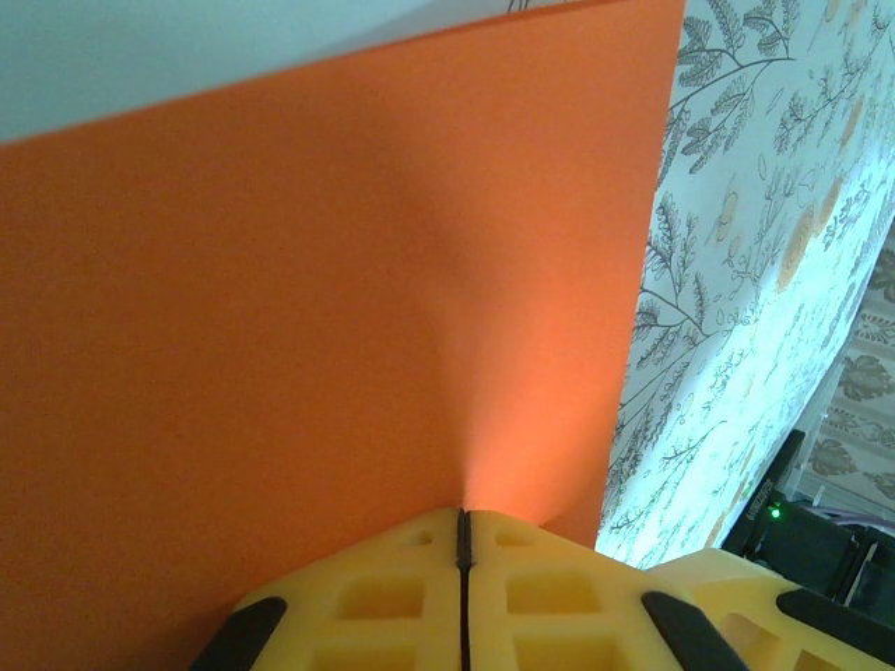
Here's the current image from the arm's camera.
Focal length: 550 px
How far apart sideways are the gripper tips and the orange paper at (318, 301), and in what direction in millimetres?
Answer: 16 millimeters to the left.
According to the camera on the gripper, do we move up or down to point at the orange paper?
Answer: Up.
